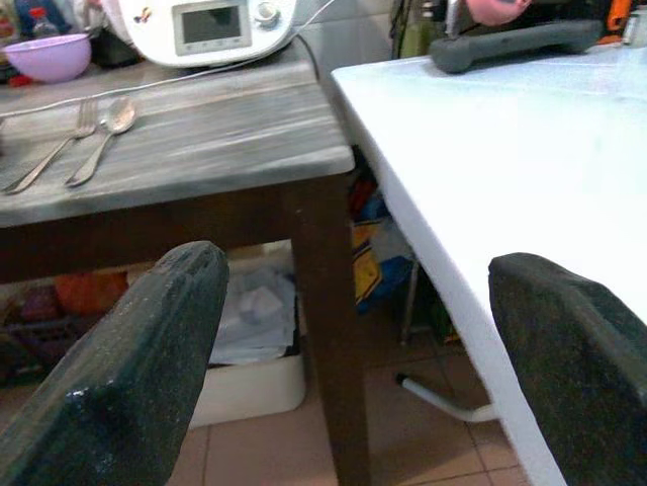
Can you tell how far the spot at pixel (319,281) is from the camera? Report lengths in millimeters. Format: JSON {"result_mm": 451}
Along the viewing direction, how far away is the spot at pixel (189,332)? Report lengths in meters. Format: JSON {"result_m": 0.076}
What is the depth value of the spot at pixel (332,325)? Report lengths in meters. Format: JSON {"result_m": 0.498}
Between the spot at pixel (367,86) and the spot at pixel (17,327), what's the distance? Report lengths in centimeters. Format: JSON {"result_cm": 103.5}
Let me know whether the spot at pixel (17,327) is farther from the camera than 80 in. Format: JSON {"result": false}
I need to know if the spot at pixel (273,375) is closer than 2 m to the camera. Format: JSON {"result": true}
